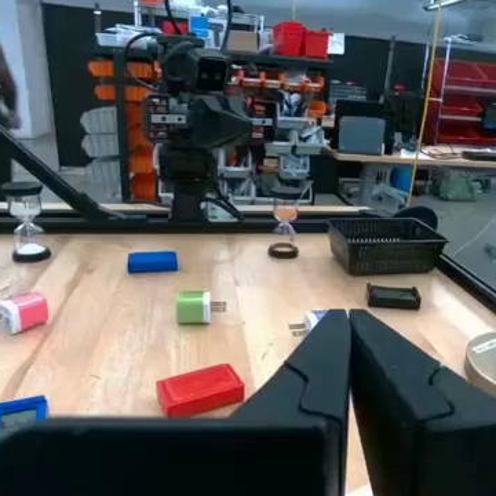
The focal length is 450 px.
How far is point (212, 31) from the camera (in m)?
2.206
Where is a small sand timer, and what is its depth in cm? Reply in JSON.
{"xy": [22, 192], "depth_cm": 56.1}
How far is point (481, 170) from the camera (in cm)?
246.9
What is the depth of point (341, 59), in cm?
470.3
